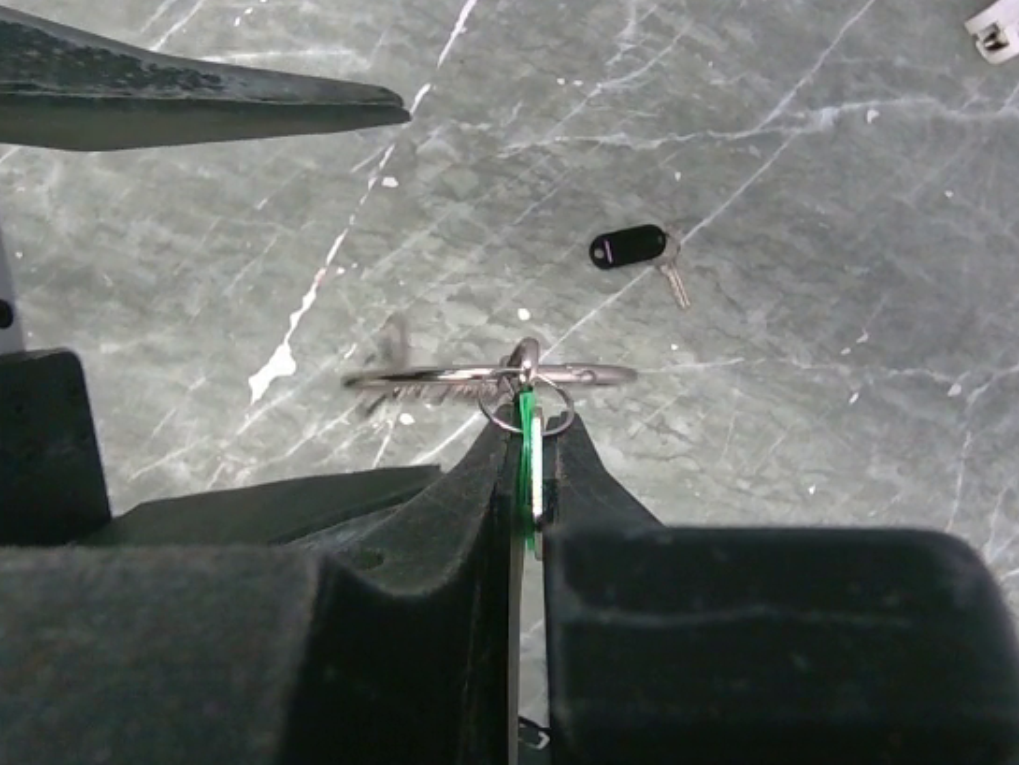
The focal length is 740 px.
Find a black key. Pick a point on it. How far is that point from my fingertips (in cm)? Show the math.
Where the fingertips would meet: at (555, 416), depth ~ 14.9 cm
Black key: at (629, 245), depth ~ 46.0 cm
Ahead = object depth - fingertip depth = 46.0 - 14.9 = 31.1 cm
Right of the fingertips ~ 3.9 cm
Down from the fingertips ~ -7.1 cm
Distance = sqrt(ahead**2 + right**2 + down**2) = sqrt(31.1**2 + 3.9**2 + (-7.1)**2) = 32.1 cm
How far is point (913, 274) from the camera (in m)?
0.494
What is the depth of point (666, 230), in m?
0.466
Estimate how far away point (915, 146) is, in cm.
49.2
